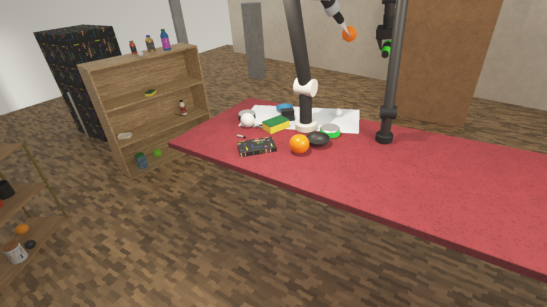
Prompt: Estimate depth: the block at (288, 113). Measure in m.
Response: 1.38 metres

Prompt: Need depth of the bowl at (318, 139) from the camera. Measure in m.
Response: 1.23 metres

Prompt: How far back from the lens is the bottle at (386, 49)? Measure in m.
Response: 1.28 metres

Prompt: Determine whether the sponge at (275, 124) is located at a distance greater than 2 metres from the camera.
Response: nope

